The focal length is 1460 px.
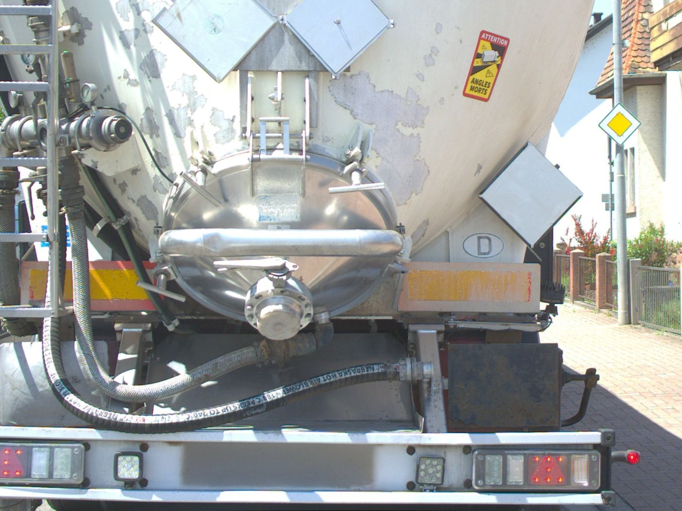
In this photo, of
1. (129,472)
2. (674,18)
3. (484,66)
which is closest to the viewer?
(129,472)

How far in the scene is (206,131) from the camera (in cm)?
509

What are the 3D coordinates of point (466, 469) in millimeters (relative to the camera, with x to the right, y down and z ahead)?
(436, 739, 5088)

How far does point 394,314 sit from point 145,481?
1.31 m

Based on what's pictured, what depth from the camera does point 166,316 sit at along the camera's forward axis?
5558mm

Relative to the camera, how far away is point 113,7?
5.17 meters

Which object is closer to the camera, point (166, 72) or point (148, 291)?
point (166, 72)

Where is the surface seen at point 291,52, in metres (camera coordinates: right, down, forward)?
(-0.17, -0.69, 5.01)

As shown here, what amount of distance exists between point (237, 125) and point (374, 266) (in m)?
0.70

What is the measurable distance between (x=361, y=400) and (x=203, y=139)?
124cm

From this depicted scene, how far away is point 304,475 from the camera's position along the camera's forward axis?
5077mm

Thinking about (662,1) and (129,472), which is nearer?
(129,472)

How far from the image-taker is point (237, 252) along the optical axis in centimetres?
475

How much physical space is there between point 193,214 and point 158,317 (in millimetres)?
464

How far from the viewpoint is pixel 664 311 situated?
18.8 metres

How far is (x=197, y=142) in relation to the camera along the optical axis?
200 inches

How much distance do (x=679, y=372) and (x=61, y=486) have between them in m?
9.63

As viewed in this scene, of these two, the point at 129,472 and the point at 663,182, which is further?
the point at 663,182

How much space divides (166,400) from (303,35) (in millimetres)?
1365

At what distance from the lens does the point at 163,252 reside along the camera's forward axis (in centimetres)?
544

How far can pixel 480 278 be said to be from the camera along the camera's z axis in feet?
18.6

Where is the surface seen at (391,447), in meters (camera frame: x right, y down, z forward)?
(0.18, 0.67, 5.09)

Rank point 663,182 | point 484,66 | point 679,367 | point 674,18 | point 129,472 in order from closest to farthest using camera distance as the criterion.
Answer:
point 129,472
point 484,66
point 679,367
point 674,18
point 663,182
